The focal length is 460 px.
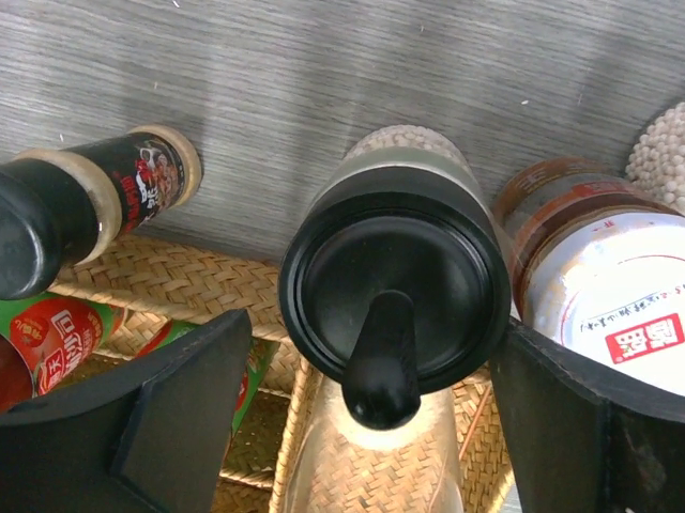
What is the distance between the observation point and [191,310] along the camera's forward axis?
0.192 metres

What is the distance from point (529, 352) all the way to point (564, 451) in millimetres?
25

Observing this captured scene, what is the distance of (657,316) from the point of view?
4.88 inches

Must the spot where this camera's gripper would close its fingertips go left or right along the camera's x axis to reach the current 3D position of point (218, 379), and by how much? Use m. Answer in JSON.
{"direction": "left", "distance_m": 0.038}

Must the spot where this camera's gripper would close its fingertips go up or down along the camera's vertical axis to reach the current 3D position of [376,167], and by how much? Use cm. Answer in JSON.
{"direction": "up", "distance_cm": 4.5}

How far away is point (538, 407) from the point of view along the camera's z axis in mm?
96

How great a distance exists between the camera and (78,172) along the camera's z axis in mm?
155

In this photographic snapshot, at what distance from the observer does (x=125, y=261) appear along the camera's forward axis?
8.47 inches

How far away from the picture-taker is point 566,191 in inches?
6.06

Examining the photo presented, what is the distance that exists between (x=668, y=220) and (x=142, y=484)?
0.136m

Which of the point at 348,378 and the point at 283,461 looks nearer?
the point at 348,378

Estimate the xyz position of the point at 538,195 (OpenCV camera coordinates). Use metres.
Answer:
(0.072, -0.023, 0.165)

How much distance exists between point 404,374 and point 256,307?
124mm

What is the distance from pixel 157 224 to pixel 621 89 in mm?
227

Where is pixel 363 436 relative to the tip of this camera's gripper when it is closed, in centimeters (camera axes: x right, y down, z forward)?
(0.0, 4.3, 1.1)

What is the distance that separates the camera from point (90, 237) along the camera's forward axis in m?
0.154

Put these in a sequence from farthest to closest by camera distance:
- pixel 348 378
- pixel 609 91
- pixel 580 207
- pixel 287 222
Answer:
pixel 287 222 → pixel 609 91 → pixel 580 207 → pixel 348 378

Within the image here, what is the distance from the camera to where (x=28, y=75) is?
0.735 feet

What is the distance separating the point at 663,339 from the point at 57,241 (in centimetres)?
17.7

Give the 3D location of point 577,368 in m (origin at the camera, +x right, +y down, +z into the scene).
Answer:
(0.048, 0.023, 0.090)

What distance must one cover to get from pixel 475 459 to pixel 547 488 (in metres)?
0.178

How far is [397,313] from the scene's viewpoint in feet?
0.343

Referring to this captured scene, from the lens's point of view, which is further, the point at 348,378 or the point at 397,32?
the point at 397,32

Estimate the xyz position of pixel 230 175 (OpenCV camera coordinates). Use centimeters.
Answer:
(-5.4, -3.9, 22.9)

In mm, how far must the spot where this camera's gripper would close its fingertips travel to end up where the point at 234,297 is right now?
77

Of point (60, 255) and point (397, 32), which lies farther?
point (397, 32)

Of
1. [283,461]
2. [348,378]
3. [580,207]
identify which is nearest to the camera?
[348,378]
